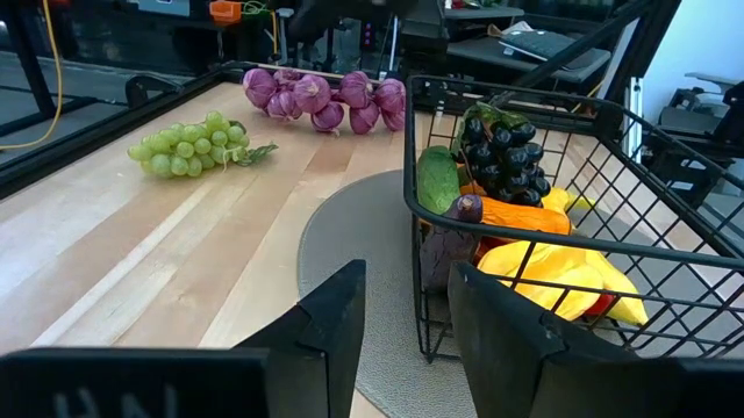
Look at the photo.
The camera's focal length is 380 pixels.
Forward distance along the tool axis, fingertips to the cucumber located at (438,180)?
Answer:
0.215 metres in the pointing direction.
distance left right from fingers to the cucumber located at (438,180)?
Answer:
Estimate: 0.043 metres to the right.
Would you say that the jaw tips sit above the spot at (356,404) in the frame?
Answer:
Yes.
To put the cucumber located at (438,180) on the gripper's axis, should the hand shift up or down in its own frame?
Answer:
Go down.
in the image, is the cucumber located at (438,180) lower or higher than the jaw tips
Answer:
In the image, the cucumber located at (438,180) appears higher than the jaw tips.
